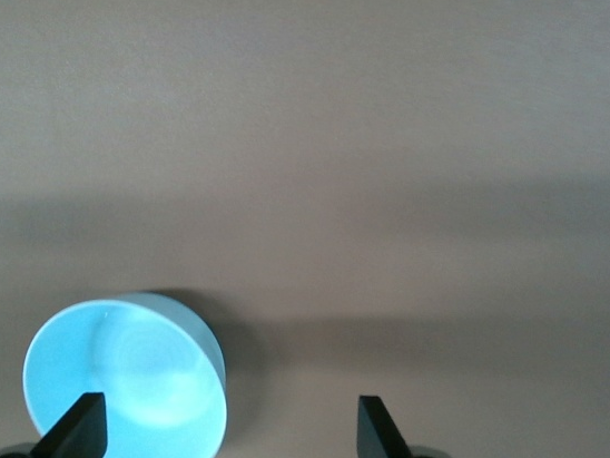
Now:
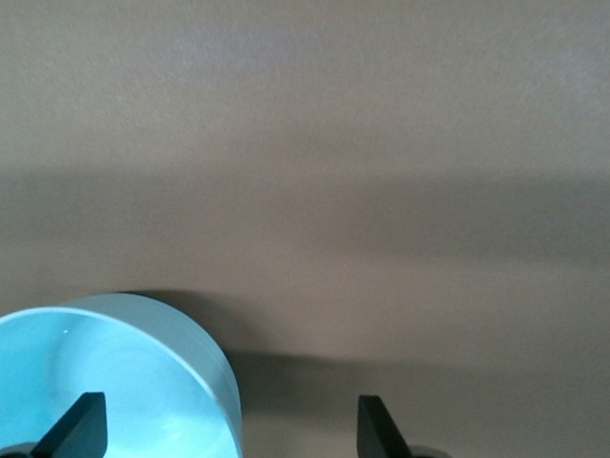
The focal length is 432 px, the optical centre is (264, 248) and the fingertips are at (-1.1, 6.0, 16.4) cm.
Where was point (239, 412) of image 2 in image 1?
[225, 377]
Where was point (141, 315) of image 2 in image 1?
[161, 305]
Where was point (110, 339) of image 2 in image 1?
[136, 322]
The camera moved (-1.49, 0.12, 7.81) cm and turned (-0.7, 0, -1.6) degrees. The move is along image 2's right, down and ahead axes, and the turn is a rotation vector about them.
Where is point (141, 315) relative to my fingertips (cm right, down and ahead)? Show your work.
In image 1: (161, 305)
Lens distortion: small, but the point shifts too little to triangulate reliably
Depth by eye ~ 15.3 cm
Right of the camera = (x - centre x) * depth / focal length = (141 - 264) * 15.3 / 432 = -4.4 cm
Down from the camera = (y - centre y) * depth / focal length = (315 - 248) * 15.3 / 432 = 2.4 cm
From the fingertips = (right, down, depth) - fingertips = (-4.4, 2.4, 15.3) - (-1.1, 6.0, 16.4) = (-3.3, -3.6, -1.1) cm
Would closing now pinch that exact spot? no
